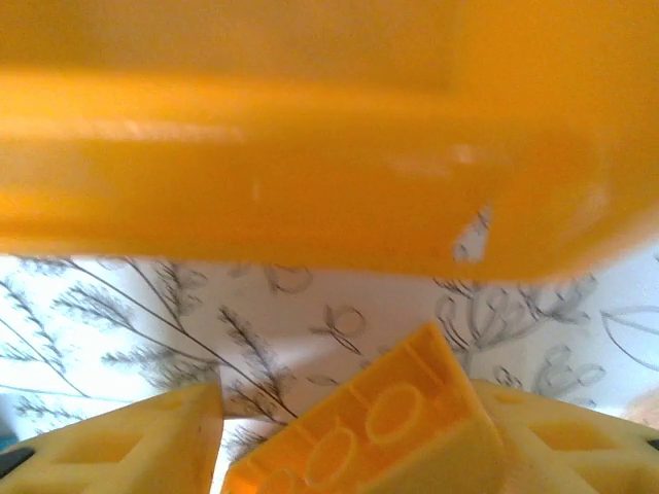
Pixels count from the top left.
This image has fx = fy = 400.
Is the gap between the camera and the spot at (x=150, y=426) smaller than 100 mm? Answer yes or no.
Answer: yes
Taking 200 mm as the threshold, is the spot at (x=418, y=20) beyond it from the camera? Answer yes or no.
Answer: no
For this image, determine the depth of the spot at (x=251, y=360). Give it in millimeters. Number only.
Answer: 91
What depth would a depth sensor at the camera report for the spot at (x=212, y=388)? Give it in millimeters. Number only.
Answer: 88
